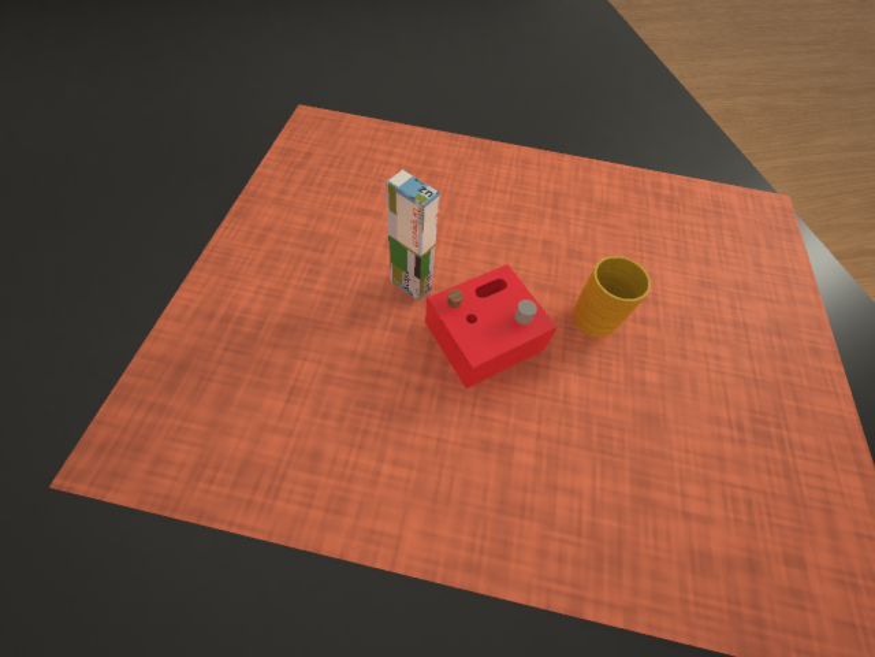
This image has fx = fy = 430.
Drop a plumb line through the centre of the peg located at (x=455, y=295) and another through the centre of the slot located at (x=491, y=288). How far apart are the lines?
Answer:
2.8 centimetres
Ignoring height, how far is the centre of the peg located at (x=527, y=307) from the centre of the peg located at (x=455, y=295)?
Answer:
4.6 centimetres
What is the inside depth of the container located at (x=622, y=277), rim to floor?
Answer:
4.0 centimetres
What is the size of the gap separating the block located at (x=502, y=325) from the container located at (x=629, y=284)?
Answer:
3.2 centimetres
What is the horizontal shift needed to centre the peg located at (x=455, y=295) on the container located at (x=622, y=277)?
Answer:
10.8 centimetres
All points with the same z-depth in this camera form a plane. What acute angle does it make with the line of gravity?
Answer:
59 deg
